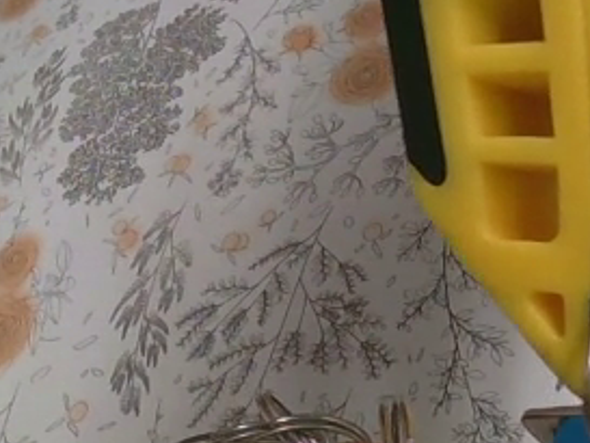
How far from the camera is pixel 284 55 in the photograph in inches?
17.91

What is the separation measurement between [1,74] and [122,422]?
0.294 meters

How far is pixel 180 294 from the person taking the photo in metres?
0.385

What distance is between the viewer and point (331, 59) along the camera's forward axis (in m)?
0.437

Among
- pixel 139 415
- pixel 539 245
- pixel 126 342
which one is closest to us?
pixel 539 245

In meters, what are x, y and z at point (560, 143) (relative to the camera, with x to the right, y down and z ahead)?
(0.031, -0.009, 0.095)

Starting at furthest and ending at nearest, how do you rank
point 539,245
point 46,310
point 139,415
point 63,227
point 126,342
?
point 63,227, point 46,310, point 126,342, point 139,415, point 539,245

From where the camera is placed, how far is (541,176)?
0.355 feet

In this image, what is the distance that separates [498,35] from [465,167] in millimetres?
17

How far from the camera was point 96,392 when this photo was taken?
1.220 feet

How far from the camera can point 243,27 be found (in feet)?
1.588

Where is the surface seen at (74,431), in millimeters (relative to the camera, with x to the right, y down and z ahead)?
(-93, 90, 365)

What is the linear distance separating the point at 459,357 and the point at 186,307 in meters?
0.131

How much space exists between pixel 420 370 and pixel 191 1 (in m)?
0.302

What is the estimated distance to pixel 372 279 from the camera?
0.344 meters

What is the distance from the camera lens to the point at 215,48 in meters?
0.484

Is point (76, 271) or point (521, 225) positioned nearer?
point (521, 225)

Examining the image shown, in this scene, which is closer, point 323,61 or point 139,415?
point 139,415

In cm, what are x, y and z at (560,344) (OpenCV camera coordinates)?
(3.3, 1.5, 10.2)

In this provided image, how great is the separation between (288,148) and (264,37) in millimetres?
88

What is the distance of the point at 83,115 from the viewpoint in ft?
1.633

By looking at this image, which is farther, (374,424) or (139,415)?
(139,415)

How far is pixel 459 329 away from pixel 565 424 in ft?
0.679
